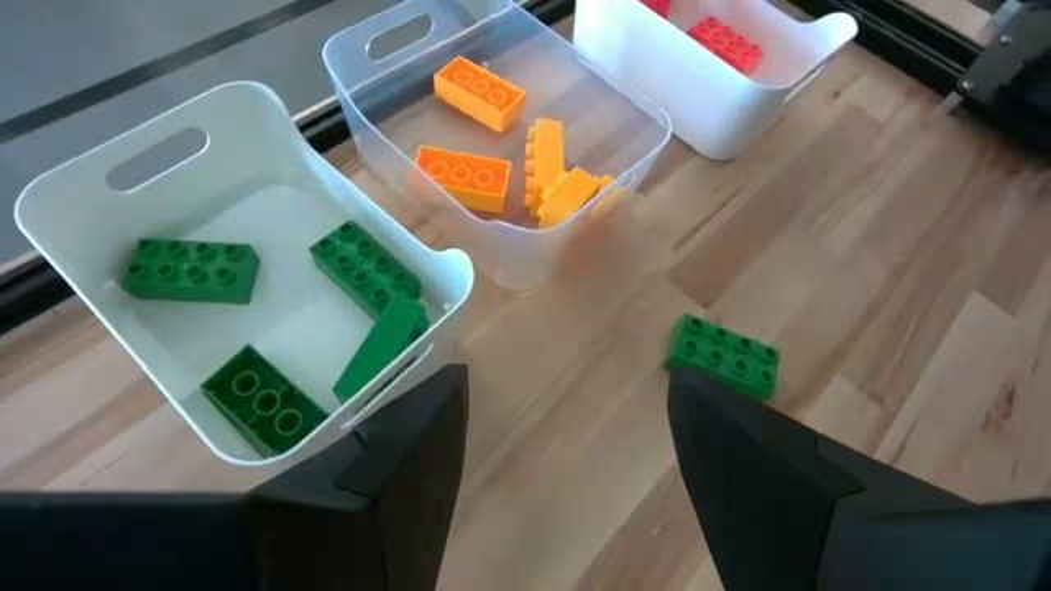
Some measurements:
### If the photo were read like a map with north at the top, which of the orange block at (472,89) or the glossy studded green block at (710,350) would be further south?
the glossy studded green block

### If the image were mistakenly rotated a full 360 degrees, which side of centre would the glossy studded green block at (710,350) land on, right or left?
right

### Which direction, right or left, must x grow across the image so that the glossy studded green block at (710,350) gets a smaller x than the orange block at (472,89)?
left

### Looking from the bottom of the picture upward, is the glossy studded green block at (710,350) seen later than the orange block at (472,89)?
no

